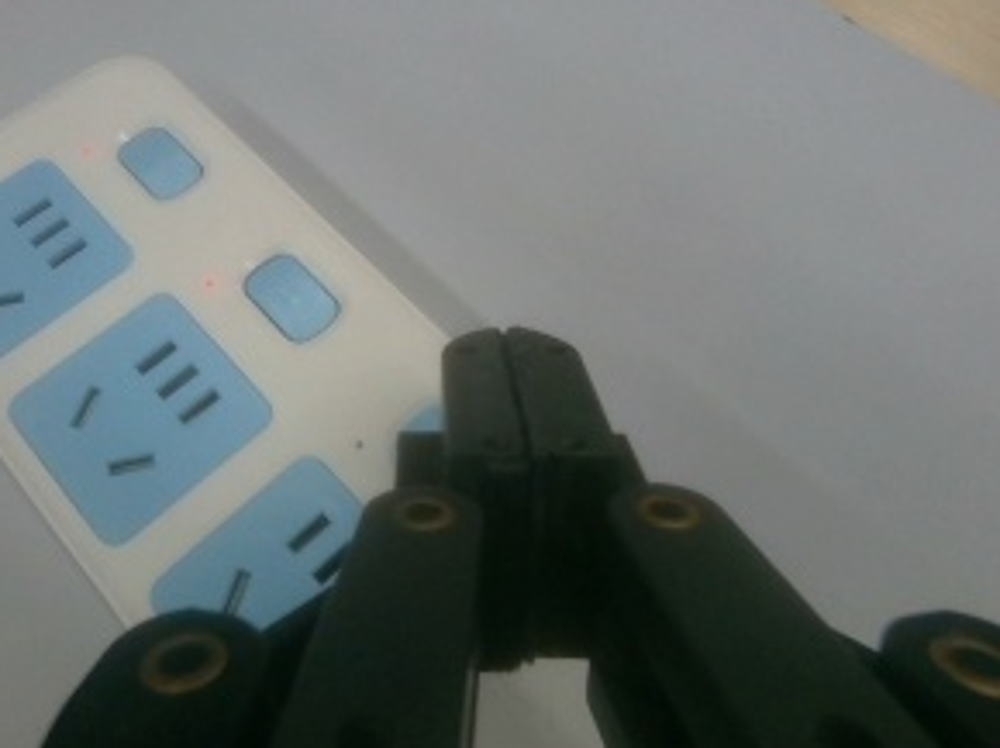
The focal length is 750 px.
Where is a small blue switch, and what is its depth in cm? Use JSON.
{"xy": [156, 160], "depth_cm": 15.1}
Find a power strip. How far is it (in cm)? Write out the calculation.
Location: (181, 353)
Edge pixels: (8, 462), (328, 222)
Size in the image = √((328 − 8)² + (462 − 222)²) = 400 px
True size ≈ 7.0 cm
Distance from the camera = focal length × true size ÷ size in the image = 750 × 7.0 ÷ 400 = 13.1 cm
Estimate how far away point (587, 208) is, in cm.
18.3
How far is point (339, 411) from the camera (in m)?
0.129
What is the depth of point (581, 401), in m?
0.091
